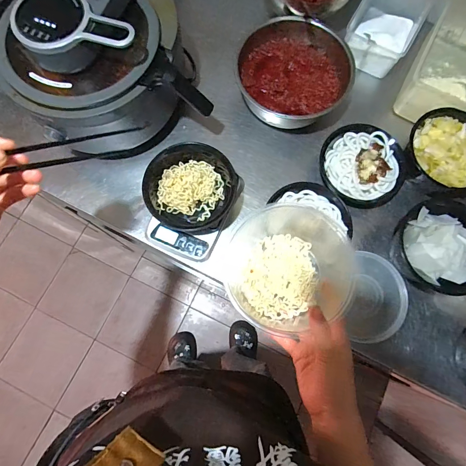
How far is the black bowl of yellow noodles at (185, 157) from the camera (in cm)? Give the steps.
Endpoints: (141, 188), (243, 188)
Physical size ≈ 20.0 cm
Apparent size = 243 − 141 = 102 px
Focal length ≈ 310 px
Distance = focal length × physical size / apparent size = 310 × 20.0 / 102 = 60.8 cm
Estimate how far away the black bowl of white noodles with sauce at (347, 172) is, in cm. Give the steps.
Endpoints: (319, 167), (406, 167)
Physical size ≈ 17.9 cm
Apparent size = 406 − 319 = 87 px
Distance = focal length × physical size / apparent size = 310 × 17.9 / 87 = 63.8 cm
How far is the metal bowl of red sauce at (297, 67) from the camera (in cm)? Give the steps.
Endpoints: (236, 72), (355, 72)
Physical size ≈ 25.6 cm
Apparent size = 355 − 236 = 119 px
Distance = focal length × physical size / apparent size = 310 × 25.6 / 119 = 66.7 cm
